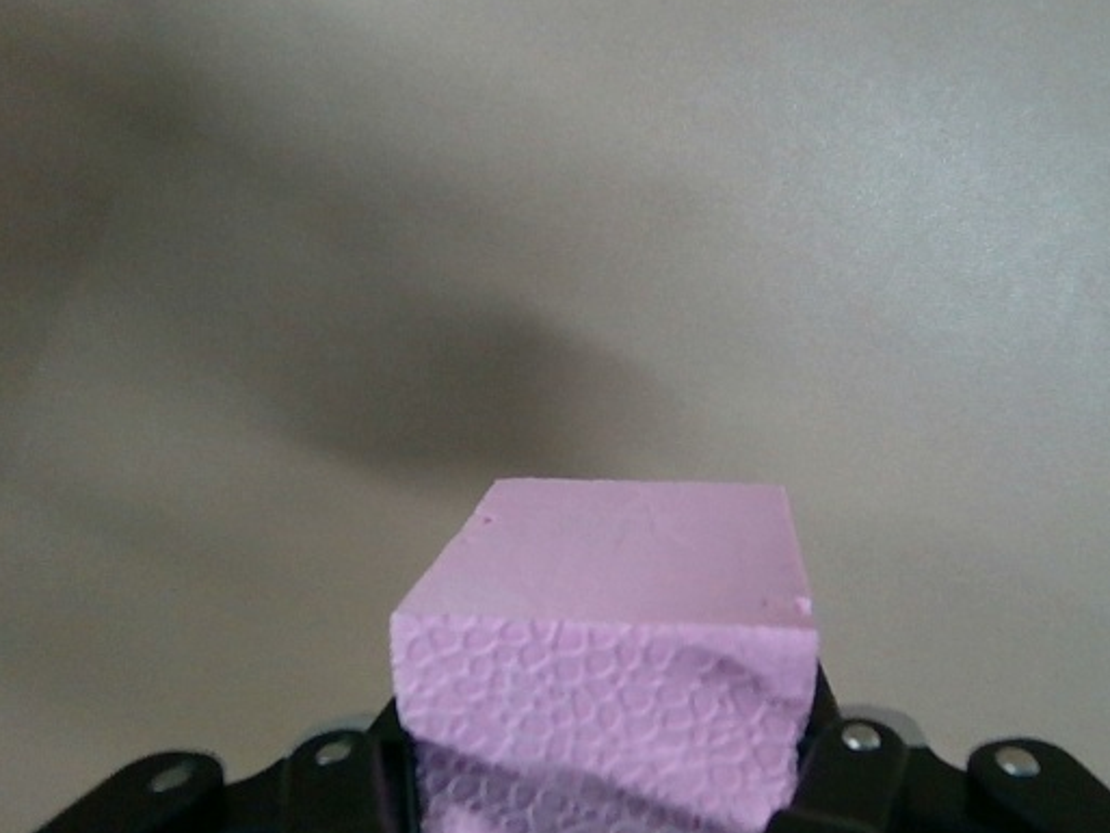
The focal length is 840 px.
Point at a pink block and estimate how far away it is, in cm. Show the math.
Pixel: (604, 650)
Edge pixels: (394, 672), (814, 672)
Size in pixels = 814 − 394 = 420 px
True size ≈ 5.9 cm
Depth = focal length × true size / size in pixels = 840 × 5.9 / 420 = 11.8 cm
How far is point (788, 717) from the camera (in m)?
0.116
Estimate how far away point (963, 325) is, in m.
0.299
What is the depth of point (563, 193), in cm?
29.1
